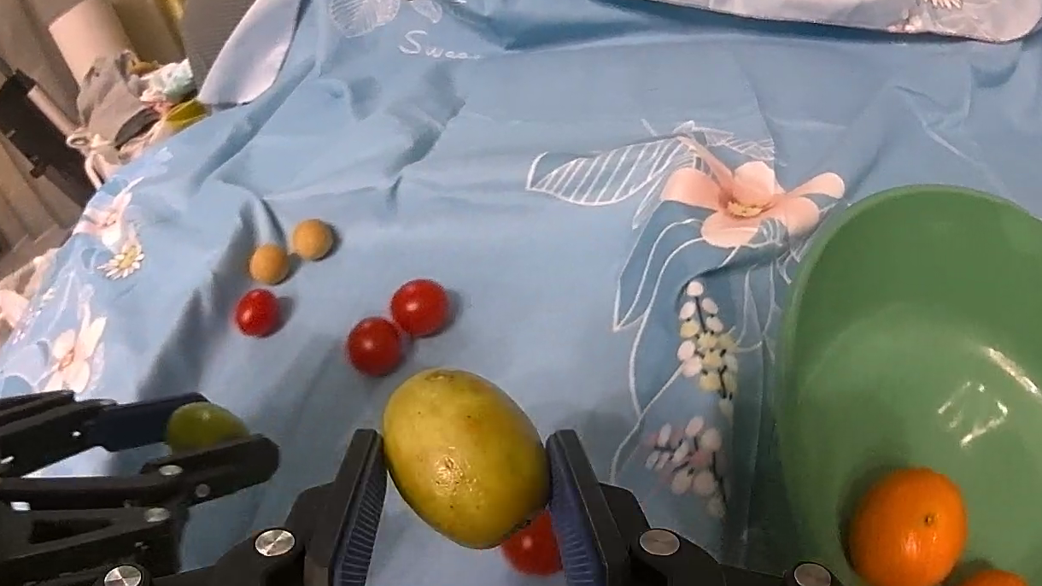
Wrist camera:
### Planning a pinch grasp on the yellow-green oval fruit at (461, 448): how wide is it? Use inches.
Best guess: 1.3 inches.

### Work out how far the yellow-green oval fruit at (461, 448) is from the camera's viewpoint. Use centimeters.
10.4 centimeters.

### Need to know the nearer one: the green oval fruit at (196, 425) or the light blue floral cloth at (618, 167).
The green oval fruit is nearer.

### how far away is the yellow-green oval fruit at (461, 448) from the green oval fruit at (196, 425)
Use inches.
Close to 4.9 inches.

